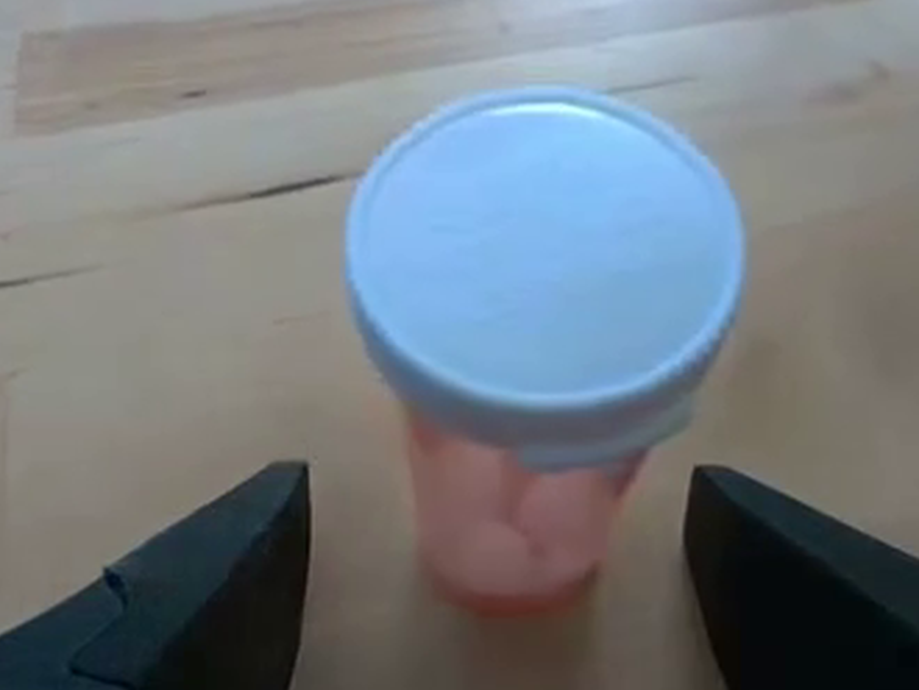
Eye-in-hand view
**How should the TCP move vertically in its camera image, up or down, to point straight at the white cap at pixel <541, 260>? Reply in plain English.**
In the camera picture, the vertical way to aim at the white cap at pixel <541, 260> is up.

